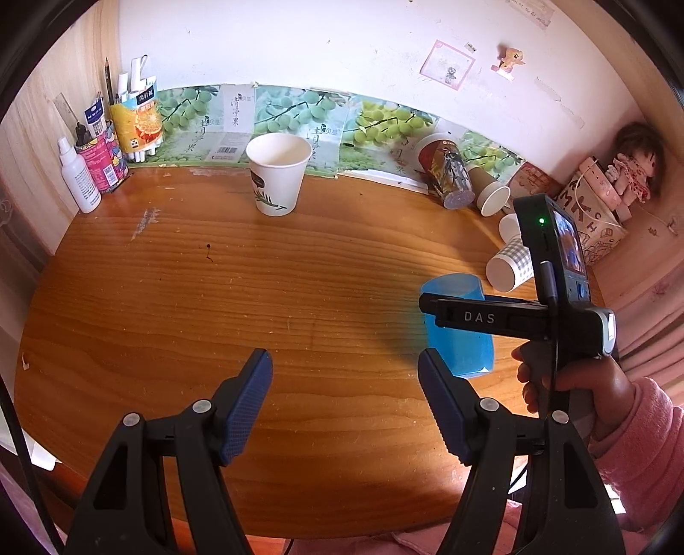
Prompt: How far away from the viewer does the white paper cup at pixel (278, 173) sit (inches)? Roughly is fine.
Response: 10 in

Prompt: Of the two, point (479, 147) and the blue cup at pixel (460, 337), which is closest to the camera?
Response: the blue cup at pixel (460, 337)

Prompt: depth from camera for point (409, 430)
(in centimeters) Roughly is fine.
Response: 22 cm

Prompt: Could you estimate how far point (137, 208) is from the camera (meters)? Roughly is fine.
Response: 0.27 m

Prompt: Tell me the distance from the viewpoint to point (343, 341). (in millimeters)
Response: 253 mm

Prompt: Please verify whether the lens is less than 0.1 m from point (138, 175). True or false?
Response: false

